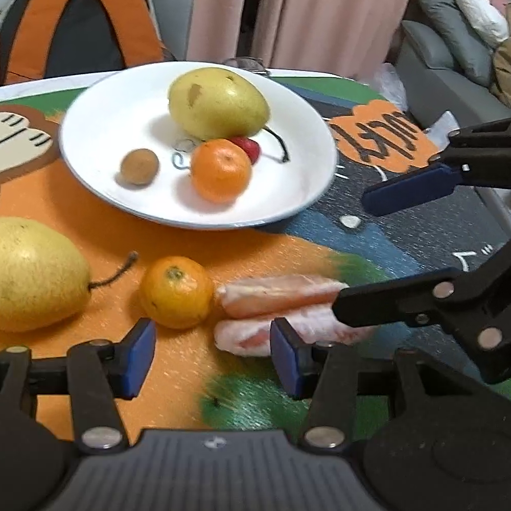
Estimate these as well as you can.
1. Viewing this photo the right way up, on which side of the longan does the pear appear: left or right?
right
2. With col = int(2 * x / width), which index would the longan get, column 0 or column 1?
column 0
